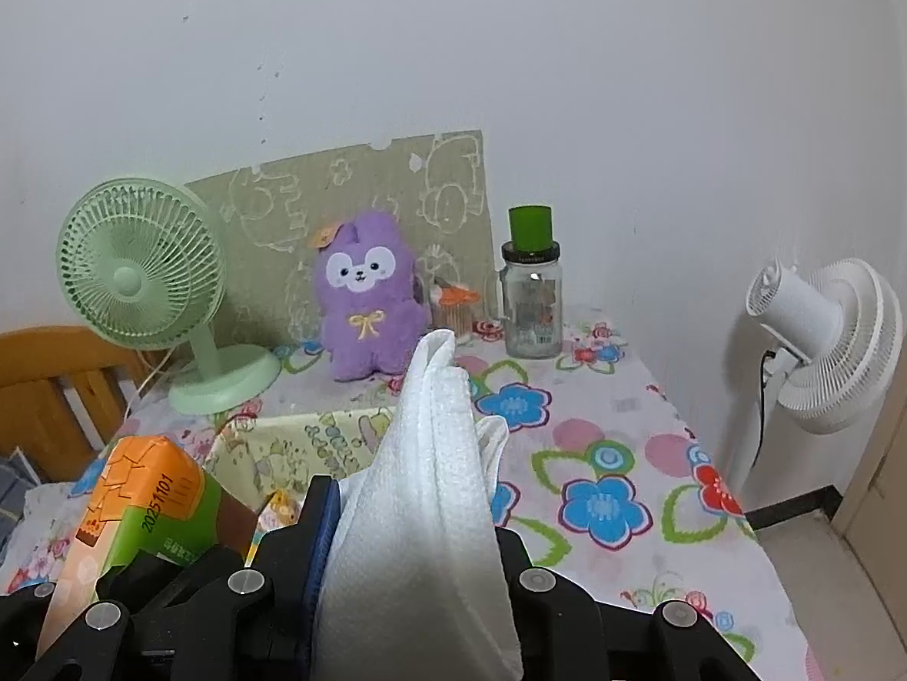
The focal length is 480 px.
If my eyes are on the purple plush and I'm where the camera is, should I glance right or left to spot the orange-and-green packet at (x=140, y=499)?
left
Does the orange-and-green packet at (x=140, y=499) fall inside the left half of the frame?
yes
